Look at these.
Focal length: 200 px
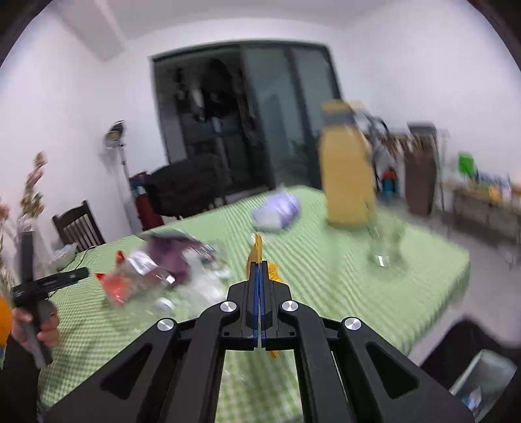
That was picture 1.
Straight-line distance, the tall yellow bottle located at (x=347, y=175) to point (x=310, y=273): 24.0 cm.
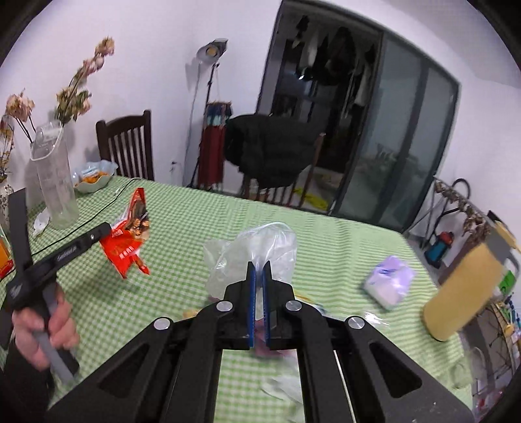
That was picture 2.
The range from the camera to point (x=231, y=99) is 152.1 cm.
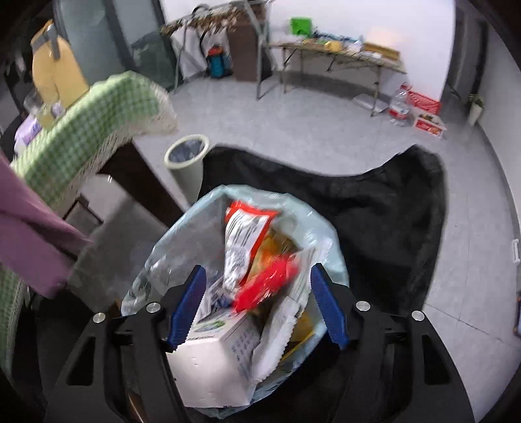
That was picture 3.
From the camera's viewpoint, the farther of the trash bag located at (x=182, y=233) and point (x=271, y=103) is point (x=271, y=103).
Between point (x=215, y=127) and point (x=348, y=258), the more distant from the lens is point (x=215, y=127).
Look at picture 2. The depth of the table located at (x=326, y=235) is 57.8 cm.
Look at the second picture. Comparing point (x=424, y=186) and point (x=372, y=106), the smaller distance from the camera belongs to point (x=372, y=106).
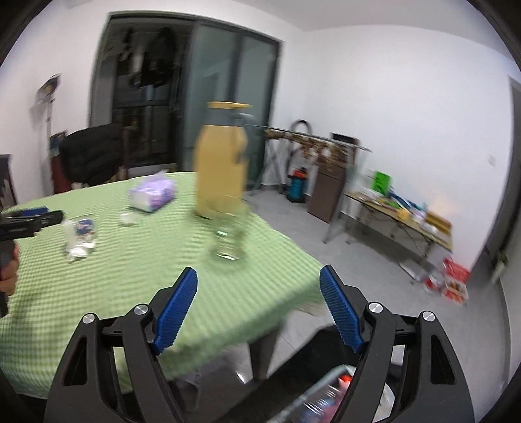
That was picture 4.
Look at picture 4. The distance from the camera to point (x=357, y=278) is 143.2 cm.
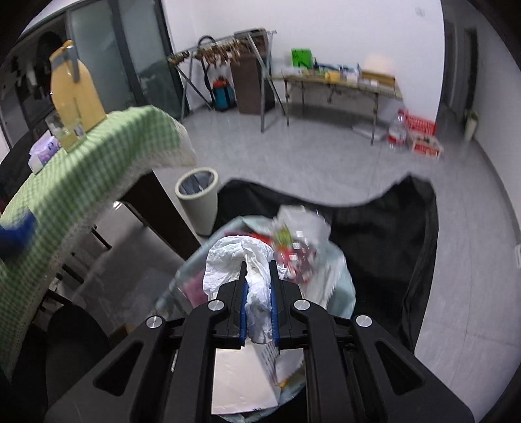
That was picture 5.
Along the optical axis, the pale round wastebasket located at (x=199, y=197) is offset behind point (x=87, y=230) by 54.8 cm.
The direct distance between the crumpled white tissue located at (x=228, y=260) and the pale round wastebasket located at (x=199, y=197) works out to 70.6 cm.
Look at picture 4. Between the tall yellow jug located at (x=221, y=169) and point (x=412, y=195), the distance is 202.9 cm.
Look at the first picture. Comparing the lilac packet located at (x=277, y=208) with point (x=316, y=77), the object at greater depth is point (x=316, y=77).
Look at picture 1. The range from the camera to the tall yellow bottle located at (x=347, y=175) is 43.1 cm.
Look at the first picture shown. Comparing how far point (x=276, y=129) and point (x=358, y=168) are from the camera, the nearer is point (x=358, y=168).
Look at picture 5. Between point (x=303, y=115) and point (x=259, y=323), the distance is 213.6 cm.
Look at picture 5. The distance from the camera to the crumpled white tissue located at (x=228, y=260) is 13.9 cm.
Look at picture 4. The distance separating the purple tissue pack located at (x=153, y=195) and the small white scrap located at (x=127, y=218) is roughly 10.0 cm.
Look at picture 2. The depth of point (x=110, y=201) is 49.9 cm.
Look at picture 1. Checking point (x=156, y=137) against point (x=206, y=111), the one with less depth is point (x=156, y=137).
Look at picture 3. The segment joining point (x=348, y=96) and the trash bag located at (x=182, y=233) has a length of 187.6 cm.
